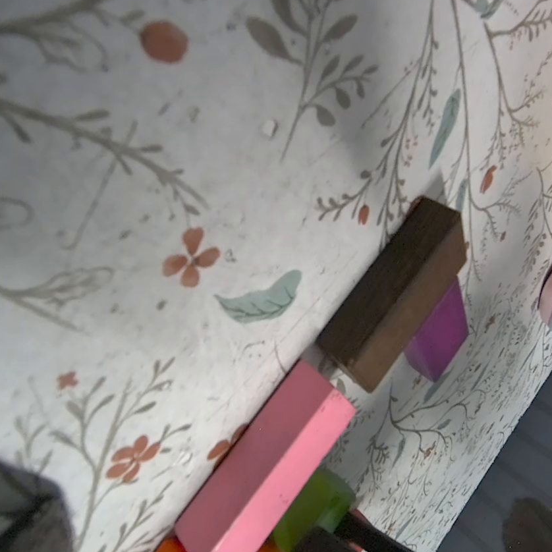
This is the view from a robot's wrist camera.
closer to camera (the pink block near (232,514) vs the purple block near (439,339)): The pink block.
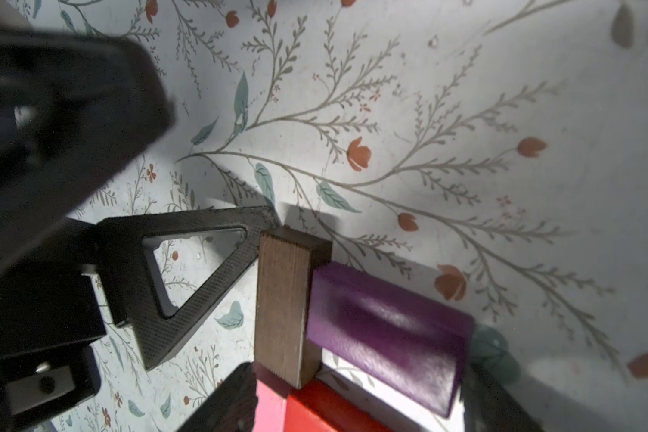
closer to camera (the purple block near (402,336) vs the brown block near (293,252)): The purple block.
